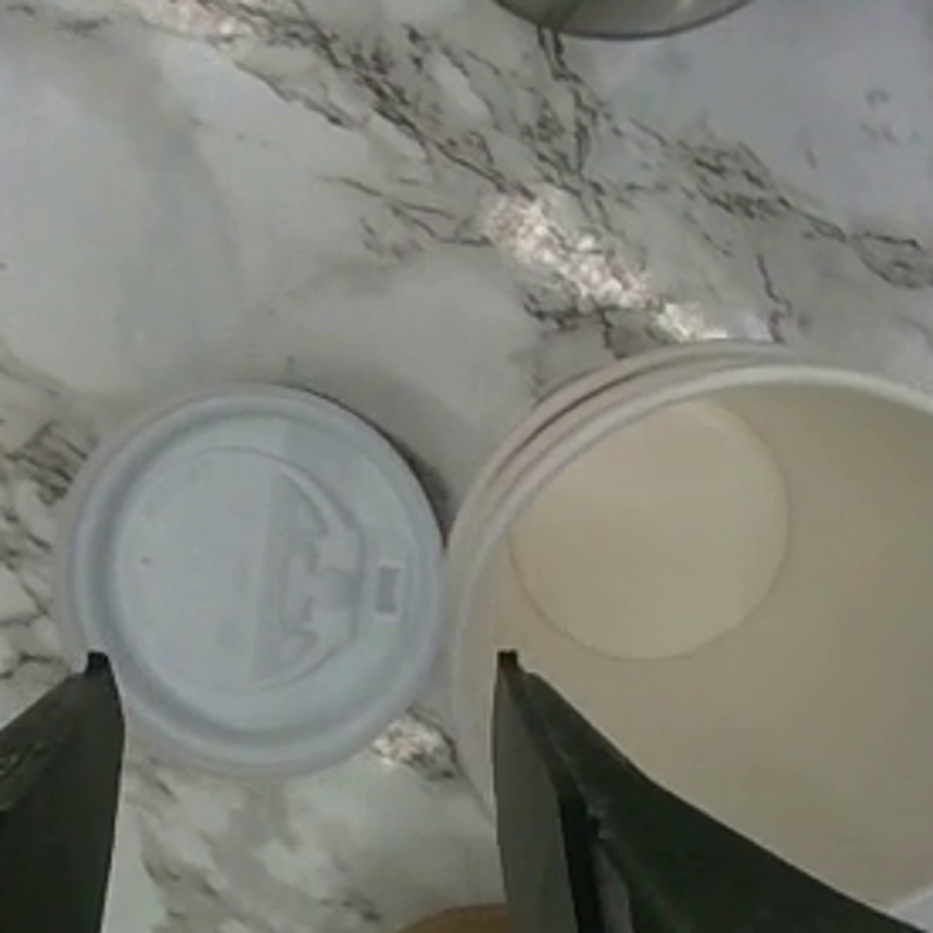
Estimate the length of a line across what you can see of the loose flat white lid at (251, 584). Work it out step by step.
Physical span ≈ 9.2 cm
Opposite edges: (251, 387), (251, 775)
Span in pixels = 775 - 387 = 388 px
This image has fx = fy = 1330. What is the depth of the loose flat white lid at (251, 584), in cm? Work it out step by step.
Distance = focal length × physical span / span in pixels = 1330 × 9.2 / 388 = 31.5 cm
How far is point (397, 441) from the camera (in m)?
0.327
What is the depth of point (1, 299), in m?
0.325
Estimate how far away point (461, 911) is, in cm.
31.2
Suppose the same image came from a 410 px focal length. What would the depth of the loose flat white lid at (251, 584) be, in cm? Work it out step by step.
Distance = focal length × physical span / span in pixels = 410 × 9.2 / 388 = 9.7 cm
